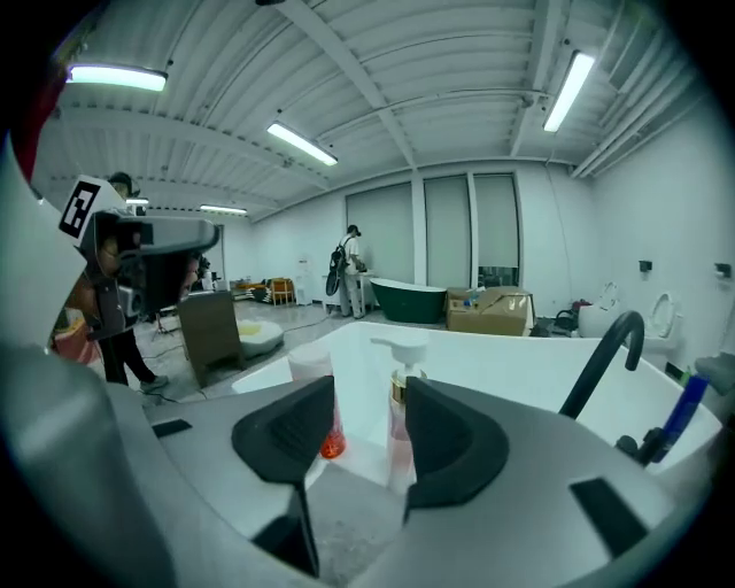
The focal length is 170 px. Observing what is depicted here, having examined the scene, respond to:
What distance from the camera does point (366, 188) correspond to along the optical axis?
11.754ft

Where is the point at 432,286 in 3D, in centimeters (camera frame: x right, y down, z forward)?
(125.7, -11.7, 332.0)

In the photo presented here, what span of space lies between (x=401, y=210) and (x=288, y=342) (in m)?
3.202

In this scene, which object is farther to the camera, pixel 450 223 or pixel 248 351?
pixel 450 223

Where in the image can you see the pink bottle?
(333, 442)

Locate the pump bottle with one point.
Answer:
(397,395)

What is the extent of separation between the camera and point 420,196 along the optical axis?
3056 millimetres

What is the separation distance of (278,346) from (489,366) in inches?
88.87

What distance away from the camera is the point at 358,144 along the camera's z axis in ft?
7.954

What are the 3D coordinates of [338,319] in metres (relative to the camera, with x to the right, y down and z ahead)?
(-0.583, 0.518, 3.211)

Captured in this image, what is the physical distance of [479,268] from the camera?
2827 mm

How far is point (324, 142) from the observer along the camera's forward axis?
232.0cm

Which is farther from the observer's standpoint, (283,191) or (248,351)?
(283,191)

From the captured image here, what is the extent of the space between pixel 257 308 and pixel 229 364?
9.589 ft

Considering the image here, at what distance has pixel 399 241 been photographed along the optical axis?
11.526ft

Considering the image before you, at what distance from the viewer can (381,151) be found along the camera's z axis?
2.635m

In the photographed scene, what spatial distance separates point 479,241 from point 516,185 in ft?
4.171

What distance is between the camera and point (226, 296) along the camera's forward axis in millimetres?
1264

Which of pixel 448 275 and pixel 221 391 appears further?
pixel 448 275
